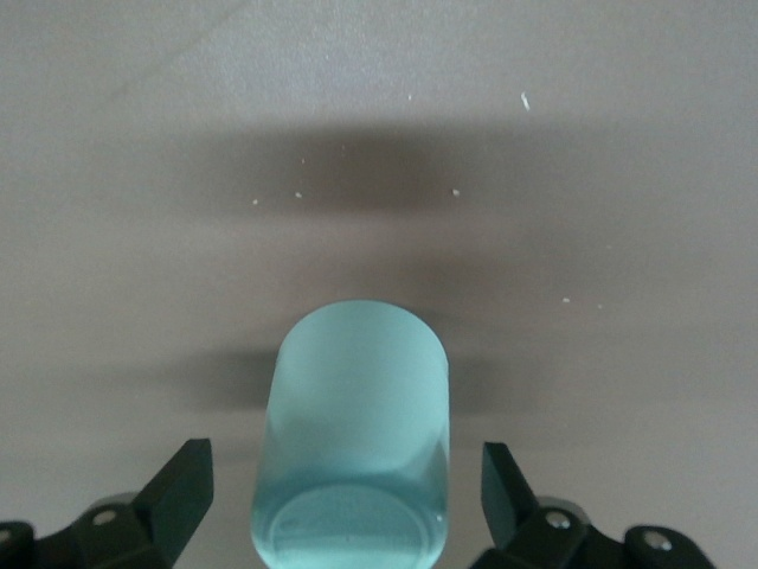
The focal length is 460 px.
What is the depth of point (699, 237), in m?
0.181
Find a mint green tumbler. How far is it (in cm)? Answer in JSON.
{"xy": [351, 488], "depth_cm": 11.9}
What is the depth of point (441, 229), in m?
0.179
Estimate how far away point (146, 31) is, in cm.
15.2
